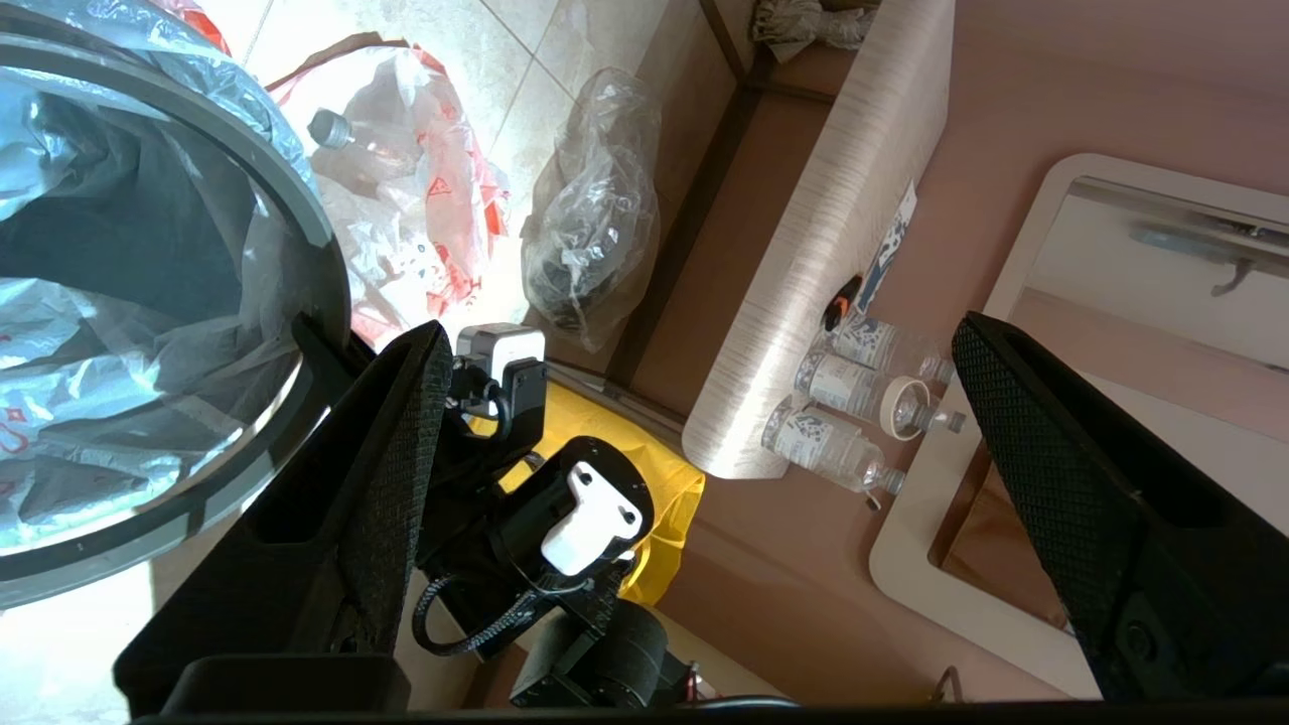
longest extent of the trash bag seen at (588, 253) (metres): 0.368
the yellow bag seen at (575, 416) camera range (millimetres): 867
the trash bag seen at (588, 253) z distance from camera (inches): 33.2
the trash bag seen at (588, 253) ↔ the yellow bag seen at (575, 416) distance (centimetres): 21.3
